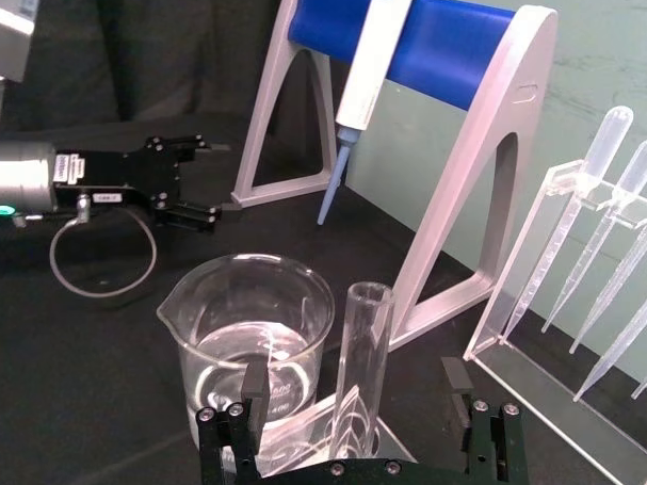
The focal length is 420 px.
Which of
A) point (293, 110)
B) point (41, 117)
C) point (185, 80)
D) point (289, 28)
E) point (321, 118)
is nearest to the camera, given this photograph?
point (289, 28)

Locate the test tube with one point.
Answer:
(361, 359)

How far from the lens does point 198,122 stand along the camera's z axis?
2.518ft

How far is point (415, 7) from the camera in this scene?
1.096ft

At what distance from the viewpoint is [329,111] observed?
0.56 meters

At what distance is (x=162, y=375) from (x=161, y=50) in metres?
0.61

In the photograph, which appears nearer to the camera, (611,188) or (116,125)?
(611,188)

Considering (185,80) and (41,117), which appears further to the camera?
(185,80)

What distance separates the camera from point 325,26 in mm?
417

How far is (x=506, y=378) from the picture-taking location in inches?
14.17

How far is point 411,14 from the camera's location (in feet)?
1.10

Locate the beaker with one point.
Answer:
(248,326)

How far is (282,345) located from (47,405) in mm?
182

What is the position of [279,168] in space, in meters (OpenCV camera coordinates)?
(-0.069, -0.117, 0.668)

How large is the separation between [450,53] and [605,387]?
315 mm

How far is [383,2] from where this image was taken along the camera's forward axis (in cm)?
32.1

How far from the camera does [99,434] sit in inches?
11.66

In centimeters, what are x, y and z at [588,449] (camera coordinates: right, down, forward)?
(20.1, 15.7, 31.6)

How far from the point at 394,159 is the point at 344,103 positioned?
61.0 centimetres
